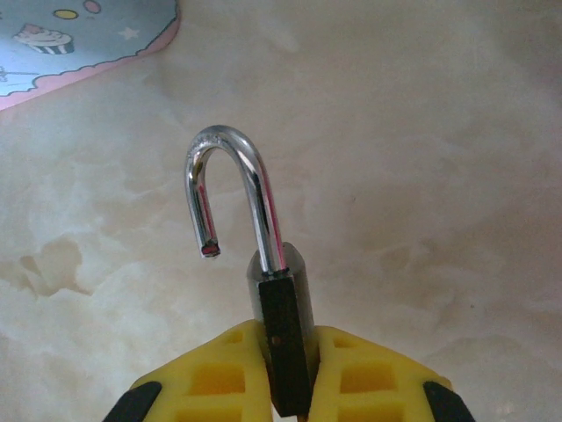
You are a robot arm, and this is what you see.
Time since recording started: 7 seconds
**Taking depth into account, what's the distance between the point at (225, 133) and the small padlock at (283, 308)? Measure in mm. Digits only.**
40

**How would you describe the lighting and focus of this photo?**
The lighting is soft and somewhat dim, and the image is reasonably clear but slightly grainy.

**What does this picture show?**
A yellow gripper holds an open padlock with a shiny metal shackle above a beige marbled surface, with part of a blue and pink item printed with a cupcake in the corner.

**Depth estimate for the small padlock at (283, 308), please. Measure in mm. Digits only.**
72

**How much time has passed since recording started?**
7 seconds

